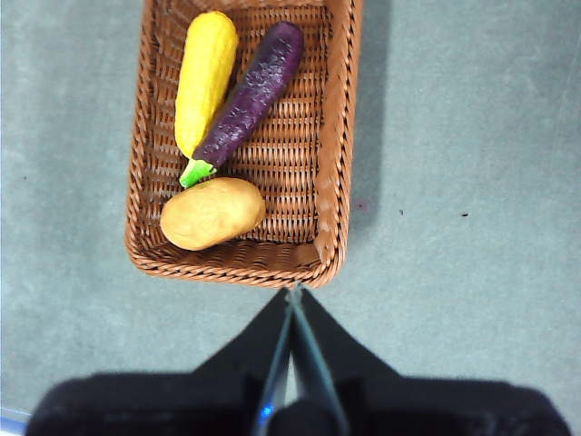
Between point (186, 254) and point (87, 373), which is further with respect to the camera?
point (87, 373)

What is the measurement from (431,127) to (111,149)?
0.328 meters

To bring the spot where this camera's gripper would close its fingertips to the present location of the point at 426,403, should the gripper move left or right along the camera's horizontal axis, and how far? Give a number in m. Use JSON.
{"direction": "right", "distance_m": 0.017}

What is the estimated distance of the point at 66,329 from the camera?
1.440 ft

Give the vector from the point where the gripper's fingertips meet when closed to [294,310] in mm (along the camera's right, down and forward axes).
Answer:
(-1, -1, -25)

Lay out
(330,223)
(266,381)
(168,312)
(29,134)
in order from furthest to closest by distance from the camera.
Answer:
(29,134) > (168,312) > (330,223) > (266,381)

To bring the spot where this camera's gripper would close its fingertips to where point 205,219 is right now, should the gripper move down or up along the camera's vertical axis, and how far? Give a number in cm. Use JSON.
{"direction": "up", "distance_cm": 2.4}

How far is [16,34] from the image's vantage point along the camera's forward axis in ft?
1.560

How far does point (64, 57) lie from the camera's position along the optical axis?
0.459 meters

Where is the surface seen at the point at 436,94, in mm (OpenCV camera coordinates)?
(125, -110, 372)

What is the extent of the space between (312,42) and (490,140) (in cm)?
18.5

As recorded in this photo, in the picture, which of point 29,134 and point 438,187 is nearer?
point 438,187

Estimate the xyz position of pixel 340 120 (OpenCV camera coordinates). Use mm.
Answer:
(34, -76, 322)

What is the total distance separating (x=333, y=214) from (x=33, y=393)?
15.38 inches

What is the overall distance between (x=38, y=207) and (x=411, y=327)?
1.354 ft

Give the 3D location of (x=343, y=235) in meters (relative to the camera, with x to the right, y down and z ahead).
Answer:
(0.036, 0.015, 0.318)

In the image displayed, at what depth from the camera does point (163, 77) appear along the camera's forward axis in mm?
374

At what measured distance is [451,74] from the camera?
14.57 inches

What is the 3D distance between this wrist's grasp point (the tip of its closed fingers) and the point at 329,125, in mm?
238

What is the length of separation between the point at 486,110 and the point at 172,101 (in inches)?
11.19

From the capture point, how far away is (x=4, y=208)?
0.465 metres

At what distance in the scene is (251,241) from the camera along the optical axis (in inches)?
15.34

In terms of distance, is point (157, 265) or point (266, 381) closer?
point (266, 381)

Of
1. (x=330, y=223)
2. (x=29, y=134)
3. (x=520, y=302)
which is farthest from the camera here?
(x=29, y=134)

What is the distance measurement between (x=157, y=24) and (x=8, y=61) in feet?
0.779

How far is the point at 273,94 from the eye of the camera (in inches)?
14.03

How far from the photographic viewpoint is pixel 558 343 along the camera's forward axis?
1.118ft
